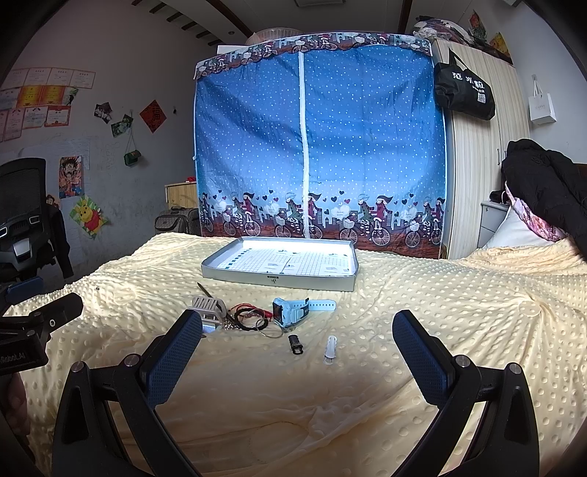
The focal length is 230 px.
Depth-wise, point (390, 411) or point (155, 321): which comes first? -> point (390, 411)
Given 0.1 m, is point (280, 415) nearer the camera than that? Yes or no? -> no
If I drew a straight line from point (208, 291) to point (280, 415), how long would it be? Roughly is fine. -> 0.32 m
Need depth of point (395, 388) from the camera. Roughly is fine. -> 0.19 m
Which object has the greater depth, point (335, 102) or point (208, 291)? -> point (335, 102)
